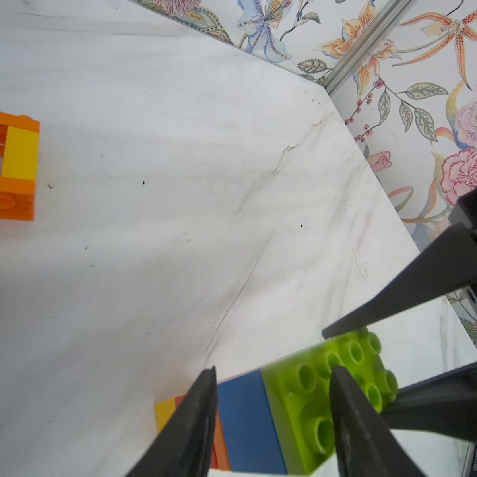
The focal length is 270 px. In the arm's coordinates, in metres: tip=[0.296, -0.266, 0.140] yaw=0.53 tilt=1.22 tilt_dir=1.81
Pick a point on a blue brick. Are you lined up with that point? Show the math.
Blue brick: at (243, 416)
Where the gripper would land if lowered straight down: (275, 383)
Gap right in the picture ≈ -0.001 m
Gap up in the picture ≈ -0.008 m
Picture right, in the arm's axes = (cos(yaw), sin(yaw)) = (cos(0.53), sin(0.53)) = (0.863, 0.506)
Picture up, in the arm's axes = (-sin(yaw), cos(yaw)) = (-0.506, 0.863)
Move = gap right * picture right + gap up * picture up = -0.001 * (0.863, 0.506) + (-0.008) * (-0.506, 0.863) = (0.003, -0.007) m
Target = tip + move = (0.296, -0.266) + (0.003, -0.007) = (0.299, -0.273) m
Length of the move = sqrt(0.003^2 + (-0.007)^2) = 0.008 m
Lined up (within 0.02 m)? 0.008 < 0.02, so yes
